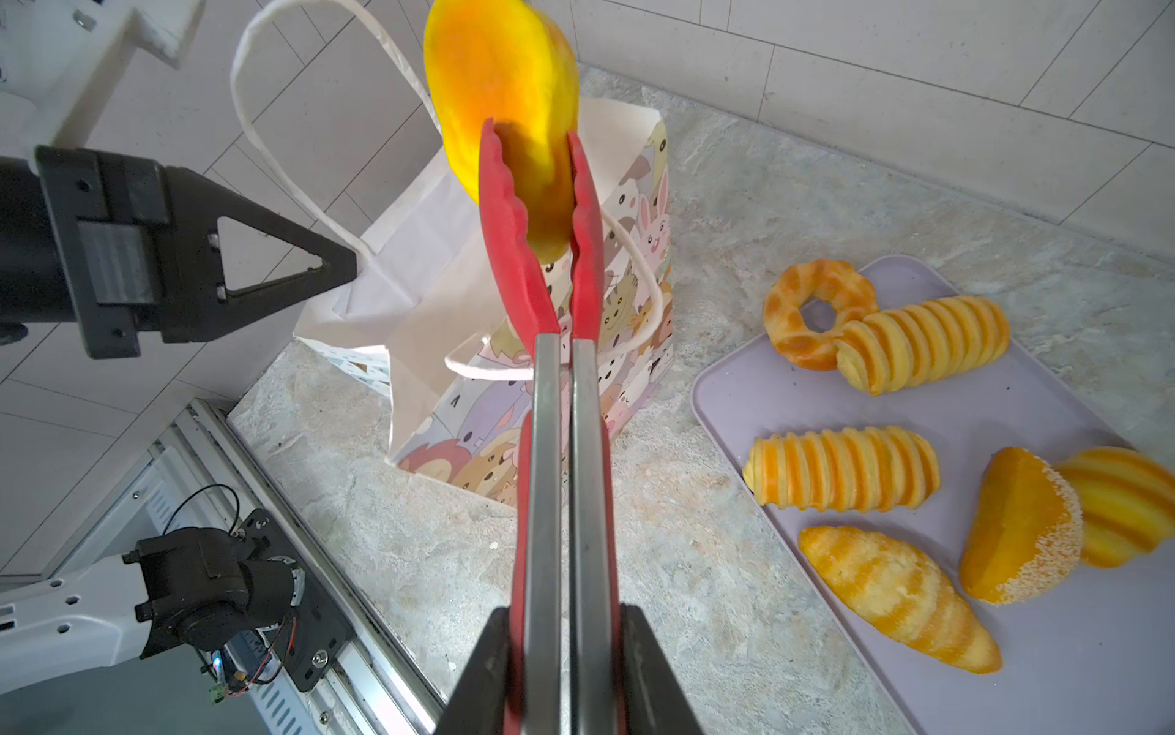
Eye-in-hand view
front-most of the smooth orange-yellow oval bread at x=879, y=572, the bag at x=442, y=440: the bag
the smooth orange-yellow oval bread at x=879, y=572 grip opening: 0.06 metres
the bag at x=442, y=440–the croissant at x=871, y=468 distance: 0.34 metres
